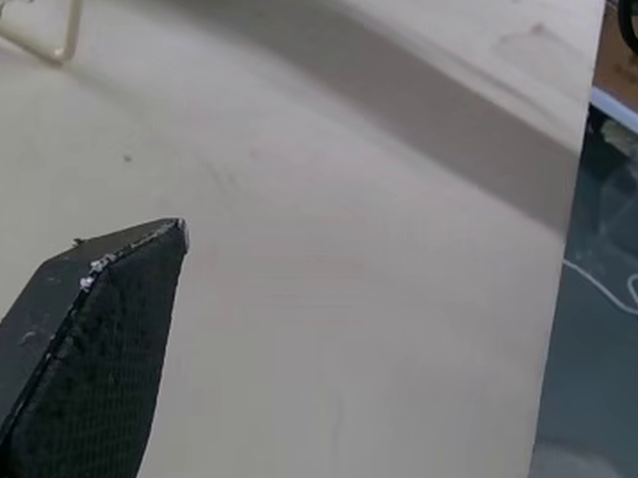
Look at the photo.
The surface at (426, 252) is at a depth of 9 in.
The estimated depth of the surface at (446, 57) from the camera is 13 in.
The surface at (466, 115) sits 12 in from the camera.
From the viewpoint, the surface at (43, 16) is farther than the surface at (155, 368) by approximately 6 in.
